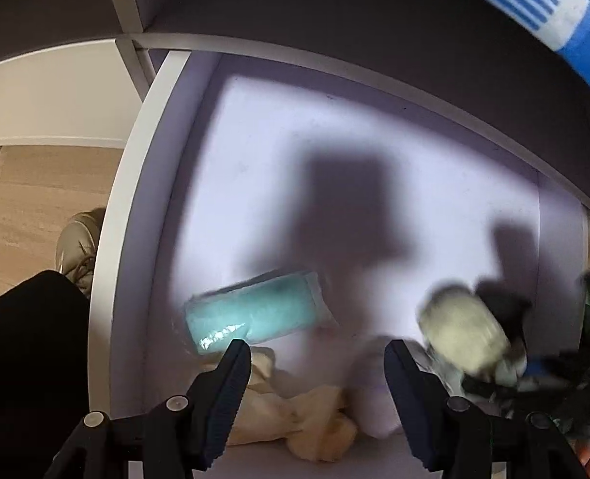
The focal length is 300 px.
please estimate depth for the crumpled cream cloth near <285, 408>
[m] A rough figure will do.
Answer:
Looks like 0.20 m.
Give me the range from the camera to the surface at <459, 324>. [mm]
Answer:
220 mm.
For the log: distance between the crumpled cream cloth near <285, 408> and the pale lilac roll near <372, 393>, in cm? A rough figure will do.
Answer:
Best guess: 8 cm.
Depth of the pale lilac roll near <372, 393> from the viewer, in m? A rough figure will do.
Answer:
0.23 m from the camera.
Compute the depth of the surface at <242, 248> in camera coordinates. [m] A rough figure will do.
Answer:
Roughly 0.23 m.
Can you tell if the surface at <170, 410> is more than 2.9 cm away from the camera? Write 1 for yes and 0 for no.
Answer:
1
